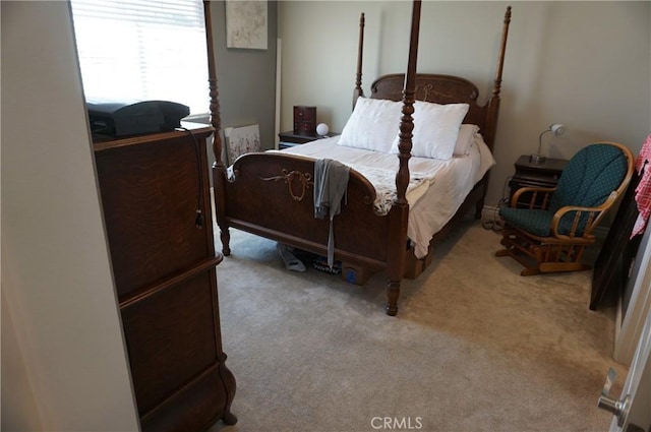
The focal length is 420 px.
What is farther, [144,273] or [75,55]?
[144,273]

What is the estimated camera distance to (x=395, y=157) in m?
3.48

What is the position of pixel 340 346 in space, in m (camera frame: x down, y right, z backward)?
(0.69, 0.08, -2.21)

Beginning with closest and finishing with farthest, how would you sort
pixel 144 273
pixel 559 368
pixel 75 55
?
pixel 75 55 < pixel 144 273 < pixel 559 368

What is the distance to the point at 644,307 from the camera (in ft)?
6.66

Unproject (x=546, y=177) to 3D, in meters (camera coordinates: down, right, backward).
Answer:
(-0.32, 1.82, -3.43)

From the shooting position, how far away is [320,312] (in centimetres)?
249

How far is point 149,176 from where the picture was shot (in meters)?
1.17

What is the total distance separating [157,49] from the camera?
3703 millimetres

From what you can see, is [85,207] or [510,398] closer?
[85,207]

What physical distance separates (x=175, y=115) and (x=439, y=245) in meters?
2.72

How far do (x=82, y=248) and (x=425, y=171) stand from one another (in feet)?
8.40

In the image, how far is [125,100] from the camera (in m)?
1.20

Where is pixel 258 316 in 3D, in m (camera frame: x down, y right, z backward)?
(0.59, -0.39, -2.44)

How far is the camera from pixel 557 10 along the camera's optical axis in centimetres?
338

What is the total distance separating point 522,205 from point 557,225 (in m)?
0.62

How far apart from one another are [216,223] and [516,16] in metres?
3.05

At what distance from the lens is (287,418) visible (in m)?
1.76

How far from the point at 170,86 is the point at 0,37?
358 cm

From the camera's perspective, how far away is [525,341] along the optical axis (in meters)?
2.29

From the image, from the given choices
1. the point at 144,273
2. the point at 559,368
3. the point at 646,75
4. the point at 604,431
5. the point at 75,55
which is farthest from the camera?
the point at 646,75

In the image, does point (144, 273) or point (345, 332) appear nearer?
point (144, 273)

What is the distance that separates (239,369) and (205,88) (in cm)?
314
